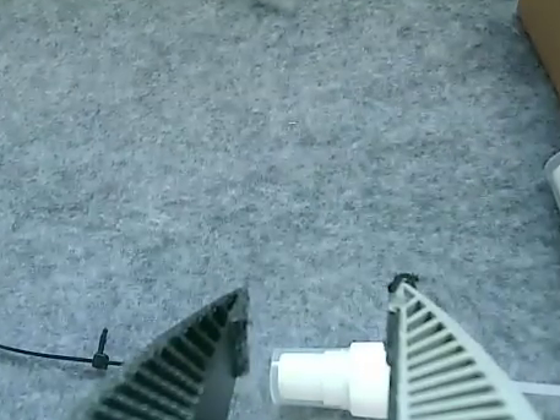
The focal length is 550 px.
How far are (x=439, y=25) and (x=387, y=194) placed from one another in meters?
0.08

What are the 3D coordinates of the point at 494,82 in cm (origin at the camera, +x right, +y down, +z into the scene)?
(8.4, -5.0, 22.0)

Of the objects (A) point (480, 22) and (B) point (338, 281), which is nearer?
(B) point (338, 281)

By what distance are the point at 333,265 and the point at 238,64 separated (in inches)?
4.02

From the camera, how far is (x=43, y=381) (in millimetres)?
194

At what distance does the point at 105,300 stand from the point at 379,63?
0.475 feet

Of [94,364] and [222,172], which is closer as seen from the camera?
[94,364]

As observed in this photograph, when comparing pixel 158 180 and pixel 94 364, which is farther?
pixel 158 180

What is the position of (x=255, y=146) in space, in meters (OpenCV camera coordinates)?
(-0.010, -0.026, 0.224)

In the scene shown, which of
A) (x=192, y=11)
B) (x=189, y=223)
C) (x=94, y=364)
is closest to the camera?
(x=94, y=364)

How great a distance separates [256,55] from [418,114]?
7.5 centimetres

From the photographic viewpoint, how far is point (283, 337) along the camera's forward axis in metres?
0.19

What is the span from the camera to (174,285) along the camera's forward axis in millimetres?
203

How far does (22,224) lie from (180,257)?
7.1 centimetres

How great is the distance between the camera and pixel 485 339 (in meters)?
0.18

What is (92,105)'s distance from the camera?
0.804 ft

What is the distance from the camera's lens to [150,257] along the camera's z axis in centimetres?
20.9

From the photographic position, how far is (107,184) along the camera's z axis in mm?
226

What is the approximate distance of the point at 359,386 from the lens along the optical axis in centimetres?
16.1

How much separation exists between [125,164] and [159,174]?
1.7 centimetres

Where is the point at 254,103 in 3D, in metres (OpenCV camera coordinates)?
(-0.011, -0.045, 0.233)

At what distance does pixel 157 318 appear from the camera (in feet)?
0.65

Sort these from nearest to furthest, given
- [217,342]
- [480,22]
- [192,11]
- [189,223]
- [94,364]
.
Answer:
[217,342] < [94,364] < [189,223] < [480,22] < [192,11]
